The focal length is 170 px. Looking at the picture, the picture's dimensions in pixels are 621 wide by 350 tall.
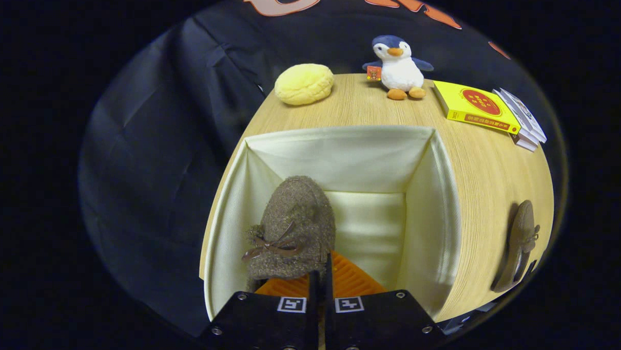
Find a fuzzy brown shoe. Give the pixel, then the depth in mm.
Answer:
(294, 224), 128 mm

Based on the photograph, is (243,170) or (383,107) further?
(383,107)

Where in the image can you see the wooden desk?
(479, 173)

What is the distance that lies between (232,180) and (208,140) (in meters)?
0.756

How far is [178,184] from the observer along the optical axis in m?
0.588

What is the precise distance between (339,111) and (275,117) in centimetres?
18.6

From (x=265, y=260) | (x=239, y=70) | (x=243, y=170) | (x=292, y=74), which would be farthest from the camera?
(x=239, y=70)

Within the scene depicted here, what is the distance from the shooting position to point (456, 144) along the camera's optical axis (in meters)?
0.257

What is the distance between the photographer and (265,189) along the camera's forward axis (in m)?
0.226

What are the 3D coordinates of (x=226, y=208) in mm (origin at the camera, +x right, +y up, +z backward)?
(-92, -40, -164)

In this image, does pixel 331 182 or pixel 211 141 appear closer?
pixel 331 182

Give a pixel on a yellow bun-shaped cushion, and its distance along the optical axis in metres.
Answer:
[304,84], 0.367 metres

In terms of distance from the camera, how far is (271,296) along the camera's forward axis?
0.205 feet

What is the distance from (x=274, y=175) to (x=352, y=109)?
0.948ft

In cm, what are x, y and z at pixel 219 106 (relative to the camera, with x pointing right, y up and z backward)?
(-46.6, 40.6, -70.5)

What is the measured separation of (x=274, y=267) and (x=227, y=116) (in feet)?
2.969

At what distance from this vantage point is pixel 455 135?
0.872 ft

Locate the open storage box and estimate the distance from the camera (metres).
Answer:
(346, 163), 0.196 metres

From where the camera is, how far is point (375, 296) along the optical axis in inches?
2.26

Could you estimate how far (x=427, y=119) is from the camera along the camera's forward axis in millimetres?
309

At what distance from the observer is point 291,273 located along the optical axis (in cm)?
9.2

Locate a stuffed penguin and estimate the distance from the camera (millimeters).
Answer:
(399,68), 292 millimeters
